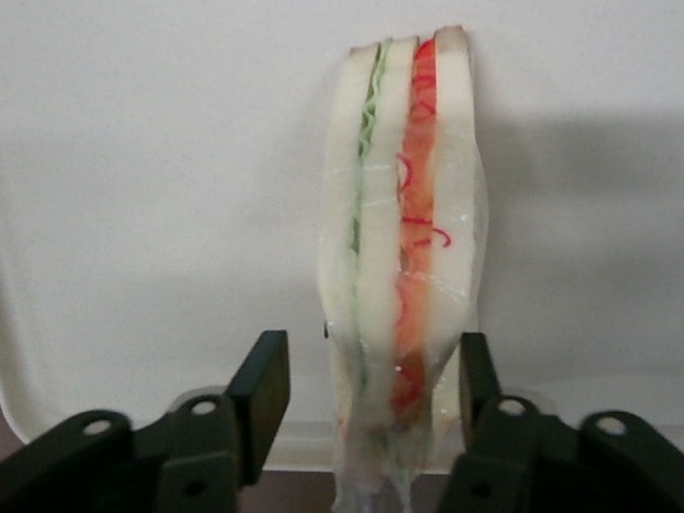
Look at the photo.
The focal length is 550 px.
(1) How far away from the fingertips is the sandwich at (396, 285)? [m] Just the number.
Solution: 0.025
